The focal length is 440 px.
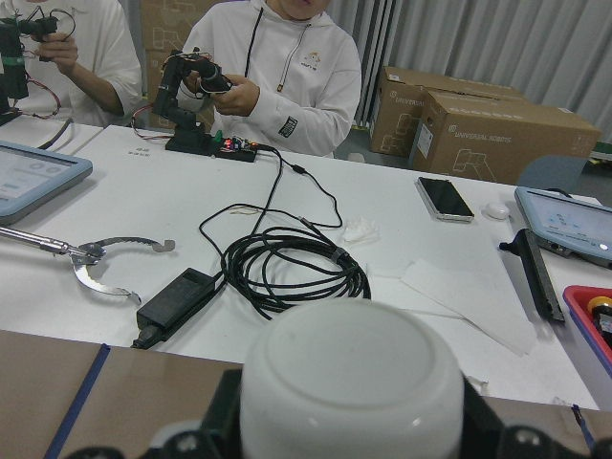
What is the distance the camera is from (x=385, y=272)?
0.719m

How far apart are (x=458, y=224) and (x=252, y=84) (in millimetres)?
602

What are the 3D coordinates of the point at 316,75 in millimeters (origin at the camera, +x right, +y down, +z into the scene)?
(25, -433, 1247)

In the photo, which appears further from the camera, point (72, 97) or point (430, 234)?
point (72, 97)

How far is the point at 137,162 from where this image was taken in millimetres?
910

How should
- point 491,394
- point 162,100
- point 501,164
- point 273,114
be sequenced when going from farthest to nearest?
point 501,164, point 273,114, point 162,100, point 491,394

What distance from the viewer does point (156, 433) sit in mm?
372

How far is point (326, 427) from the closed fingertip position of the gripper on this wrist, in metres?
0.066

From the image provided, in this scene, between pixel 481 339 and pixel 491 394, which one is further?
pixel 481 339

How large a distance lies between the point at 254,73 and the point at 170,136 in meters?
0.360

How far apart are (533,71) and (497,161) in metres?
0.982

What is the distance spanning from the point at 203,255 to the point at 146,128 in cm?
51.9

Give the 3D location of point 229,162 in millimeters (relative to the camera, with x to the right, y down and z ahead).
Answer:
(-171, -147, 965)

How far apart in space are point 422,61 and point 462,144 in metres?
0.874

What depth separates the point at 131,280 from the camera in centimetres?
62.3

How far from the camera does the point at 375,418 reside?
0.097m

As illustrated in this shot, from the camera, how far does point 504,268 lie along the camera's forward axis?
0.770 m

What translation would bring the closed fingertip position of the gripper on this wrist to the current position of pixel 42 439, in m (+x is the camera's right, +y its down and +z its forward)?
(-0.226, 0.111, 0.195)

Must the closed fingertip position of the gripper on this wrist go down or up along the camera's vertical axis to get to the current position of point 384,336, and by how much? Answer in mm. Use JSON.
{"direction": "up", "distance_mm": 28}

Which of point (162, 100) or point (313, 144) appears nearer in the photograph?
point (162, 100)

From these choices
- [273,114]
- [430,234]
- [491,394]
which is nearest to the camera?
[491,394]

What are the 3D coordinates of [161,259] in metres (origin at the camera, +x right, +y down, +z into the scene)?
(-0.221, 0.045, 0.670)

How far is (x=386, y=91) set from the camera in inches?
107.18

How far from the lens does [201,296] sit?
585 mm

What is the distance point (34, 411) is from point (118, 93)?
44.38 inches

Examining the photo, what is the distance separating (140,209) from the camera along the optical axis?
0.770 meters

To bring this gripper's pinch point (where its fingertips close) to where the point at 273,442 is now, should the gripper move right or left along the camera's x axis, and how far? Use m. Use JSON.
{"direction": "left", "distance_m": 0.020}
